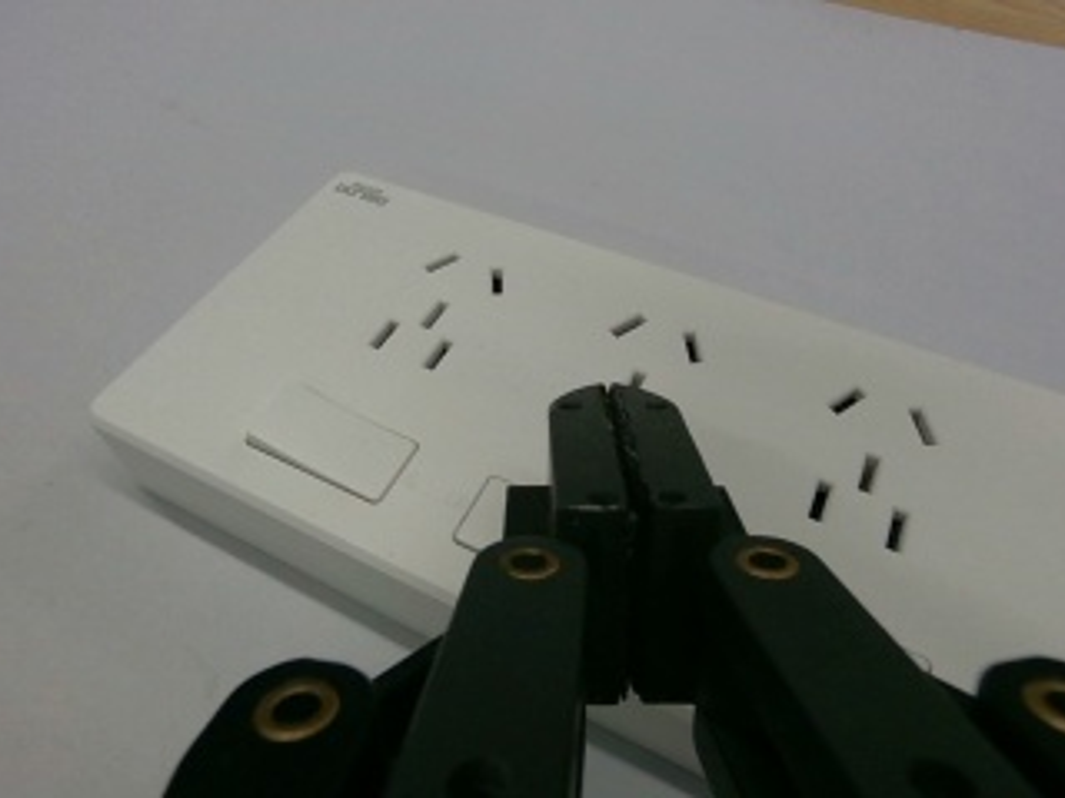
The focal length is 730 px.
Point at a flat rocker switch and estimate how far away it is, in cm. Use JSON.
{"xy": [331, 443], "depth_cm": 12.9}
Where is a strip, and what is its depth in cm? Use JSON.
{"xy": [341, 334], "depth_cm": 14.6}
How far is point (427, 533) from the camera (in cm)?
11.9
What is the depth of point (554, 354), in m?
0.142
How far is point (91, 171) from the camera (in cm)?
22.3
